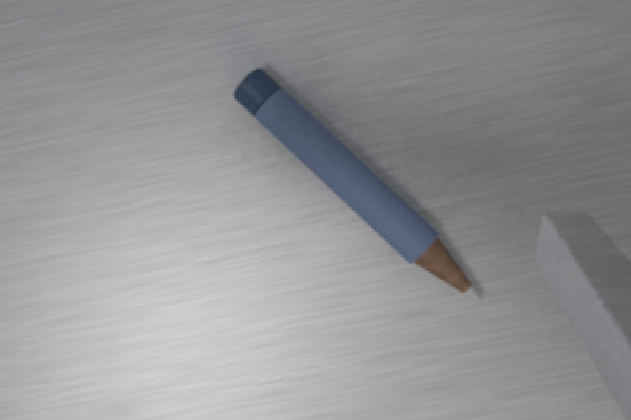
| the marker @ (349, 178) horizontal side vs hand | right |
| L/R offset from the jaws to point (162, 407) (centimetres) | left: 5.0 |
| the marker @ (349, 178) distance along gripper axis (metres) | 0.154 |
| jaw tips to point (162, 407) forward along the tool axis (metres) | 0.122 |
